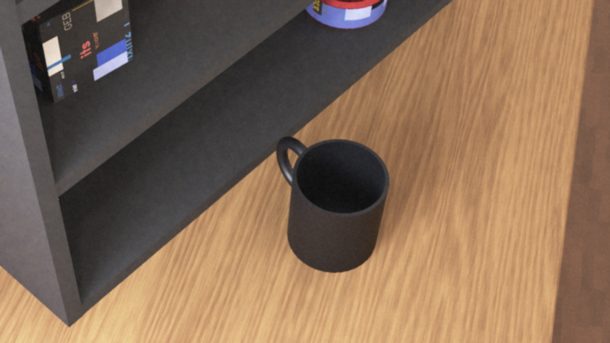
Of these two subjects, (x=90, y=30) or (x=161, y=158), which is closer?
(x=90, y=30)

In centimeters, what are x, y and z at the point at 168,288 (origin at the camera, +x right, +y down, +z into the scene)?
(-11.0, 9.4, 80.6)

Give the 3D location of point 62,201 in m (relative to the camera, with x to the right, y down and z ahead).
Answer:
(-0.201, 0.025, 0.833)

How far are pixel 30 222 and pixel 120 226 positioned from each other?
142 mm

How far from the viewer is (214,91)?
0.918 meters

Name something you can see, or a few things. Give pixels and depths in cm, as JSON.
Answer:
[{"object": "mug", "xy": [335, 190], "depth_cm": 85.7}, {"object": "box", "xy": [77, 44], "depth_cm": 66.8}]

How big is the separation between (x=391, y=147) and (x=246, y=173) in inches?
5.38

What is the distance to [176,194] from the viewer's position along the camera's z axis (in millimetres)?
845

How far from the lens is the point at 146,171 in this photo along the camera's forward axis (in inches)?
33.74

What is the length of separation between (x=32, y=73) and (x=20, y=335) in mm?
212

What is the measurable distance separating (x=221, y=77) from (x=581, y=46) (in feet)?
1.199

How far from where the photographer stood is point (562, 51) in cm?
100.1

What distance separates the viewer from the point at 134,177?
0.852m

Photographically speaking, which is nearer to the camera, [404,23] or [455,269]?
[455,269]

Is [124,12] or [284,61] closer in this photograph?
[124,12]

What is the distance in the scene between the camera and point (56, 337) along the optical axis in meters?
0.773

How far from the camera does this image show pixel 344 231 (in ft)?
2.553

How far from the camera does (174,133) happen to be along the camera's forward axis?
0.885 meters
